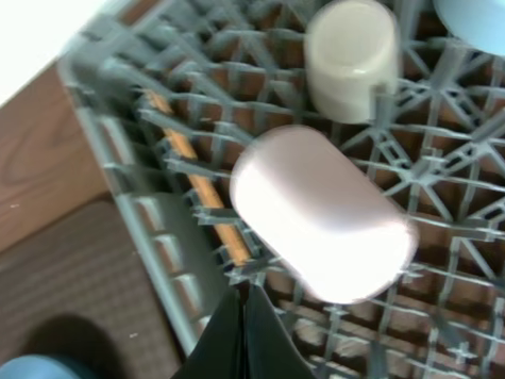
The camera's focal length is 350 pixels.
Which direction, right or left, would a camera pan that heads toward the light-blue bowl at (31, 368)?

Left

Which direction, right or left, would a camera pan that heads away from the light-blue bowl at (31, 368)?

Right

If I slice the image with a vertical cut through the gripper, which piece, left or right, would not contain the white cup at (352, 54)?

Left

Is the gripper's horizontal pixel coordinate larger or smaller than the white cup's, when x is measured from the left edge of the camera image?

Smaller

